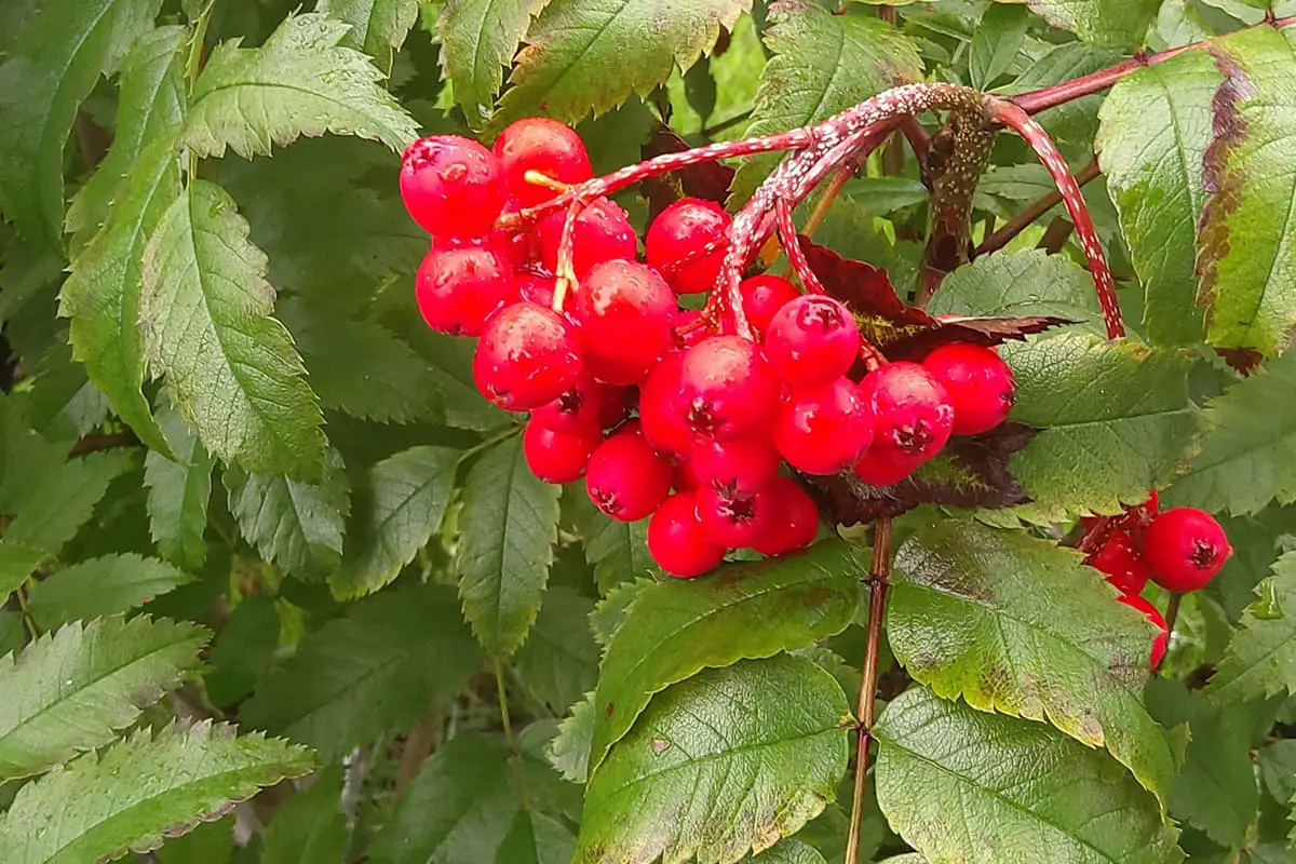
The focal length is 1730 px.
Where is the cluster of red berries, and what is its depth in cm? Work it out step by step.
Pixel: (665, 362)
Opposite edges: (401, 190), (899, 481)
Size in the image = √((899 - 401)² + (481 - 190)²) = 577 px
Real size ≈ 4.7 cm
Depth = focal length × real size / size in the image = 1730 × 4.7 / 577 = 14.1 cm
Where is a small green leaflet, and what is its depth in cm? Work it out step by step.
Pixel: (226, 338)
Opposite edges: (175, 202), (277, 470)
Size in the image = √((277 - 175)² + (470 - 202)²) = 287 px
Real size ≈ 2.7 cm
Depth = focal length × real size / size in the image = 1730 × 2.7 / 287 = 16.3 cm
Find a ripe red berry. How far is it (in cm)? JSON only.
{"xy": [623, 320], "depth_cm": 13.4}
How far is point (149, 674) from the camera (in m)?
0.19
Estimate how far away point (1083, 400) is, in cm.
15.3
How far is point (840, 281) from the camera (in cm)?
14.5
